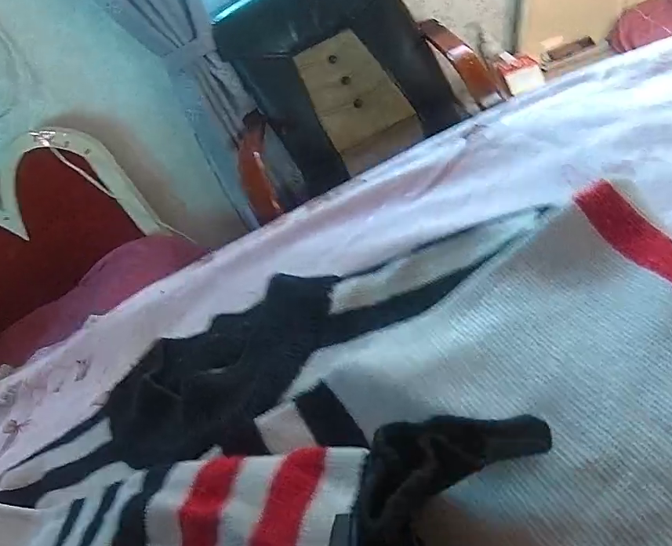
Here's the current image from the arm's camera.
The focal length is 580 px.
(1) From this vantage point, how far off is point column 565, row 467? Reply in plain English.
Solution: Along the camera's viewing axis, point column 565, row 467 is 156 mm out.
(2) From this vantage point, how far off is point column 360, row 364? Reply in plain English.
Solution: Along the camera's viewing axis, point column 360, row 364 is 234 mm out.
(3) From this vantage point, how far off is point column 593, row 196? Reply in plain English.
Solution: Along the camera's viewing axis, point column 593, row 196 is 226 mm out.
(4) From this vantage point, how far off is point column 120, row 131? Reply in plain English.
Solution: Along the camera's viewing axis, point column 120, row 131 is 1632 mm out.
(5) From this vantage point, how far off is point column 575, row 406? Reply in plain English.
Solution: Along the camera's viewing axis, point column 575, row 406 is 169 mm out.
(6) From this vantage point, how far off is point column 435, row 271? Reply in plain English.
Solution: Along the camera's viewing axis, point column 435, row 271 is 281 mm out.
